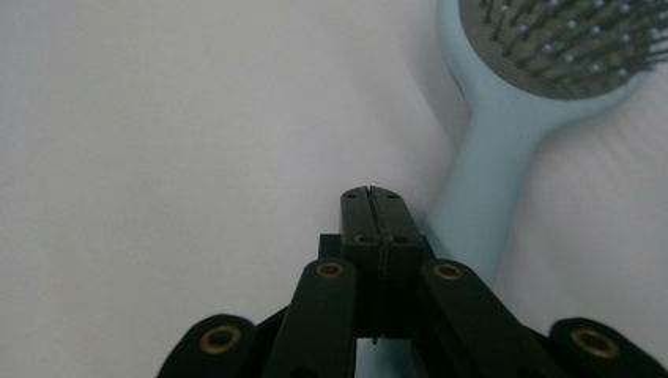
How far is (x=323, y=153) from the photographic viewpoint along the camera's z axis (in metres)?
0.12

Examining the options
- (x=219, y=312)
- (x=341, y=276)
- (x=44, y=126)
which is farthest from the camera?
(x=44, y=126)

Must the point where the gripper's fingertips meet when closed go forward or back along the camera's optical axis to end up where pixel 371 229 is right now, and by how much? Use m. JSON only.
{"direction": "back", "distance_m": 0.034}

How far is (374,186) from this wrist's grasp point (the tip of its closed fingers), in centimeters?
1.1

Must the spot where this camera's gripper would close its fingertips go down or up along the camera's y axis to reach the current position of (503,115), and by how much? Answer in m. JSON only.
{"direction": "up", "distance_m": 0.025}

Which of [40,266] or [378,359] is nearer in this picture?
[378,359]

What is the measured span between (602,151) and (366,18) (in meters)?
0.10

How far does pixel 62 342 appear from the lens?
0.12 metres

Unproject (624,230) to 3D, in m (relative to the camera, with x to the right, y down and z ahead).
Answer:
(0.093, 0.013, 0.108)

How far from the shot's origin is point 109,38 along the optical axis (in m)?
0.14

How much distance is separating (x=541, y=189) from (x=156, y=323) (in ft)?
0.45

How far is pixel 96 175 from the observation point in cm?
13.0

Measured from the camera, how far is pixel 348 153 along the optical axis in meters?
0.12

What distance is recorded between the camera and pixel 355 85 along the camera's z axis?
12.7 centimetres

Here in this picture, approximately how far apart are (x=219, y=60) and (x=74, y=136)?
65 millimetres

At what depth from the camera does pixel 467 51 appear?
0.10m

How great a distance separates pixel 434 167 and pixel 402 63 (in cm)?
4.1

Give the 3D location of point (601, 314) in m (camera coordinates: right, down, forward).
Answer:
(0.082, 0.038, 0.104)

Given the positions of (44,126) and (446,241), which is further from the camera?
(44,126)

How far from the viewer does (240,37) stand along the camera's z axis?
0.14 m

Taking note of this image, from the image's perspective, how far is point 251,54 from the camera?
134 millimetres

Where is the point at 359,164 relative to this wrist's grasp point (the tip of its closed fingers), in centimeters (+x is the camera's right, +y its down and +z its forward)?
(0.0, -1.5, 0.9)

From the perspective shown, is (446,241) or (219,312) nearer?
(446,241)

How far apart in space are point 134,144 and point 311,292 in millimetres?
106

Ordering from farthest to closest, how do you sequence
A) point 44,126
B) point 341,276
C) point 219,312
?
point 44,126
point 219,312
point 341,276

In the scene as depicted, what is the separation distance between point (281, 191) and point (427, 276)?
69 mm

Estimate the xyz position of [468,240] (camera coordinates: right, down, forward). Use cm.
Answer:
(3.3, 1.2, 8.3)
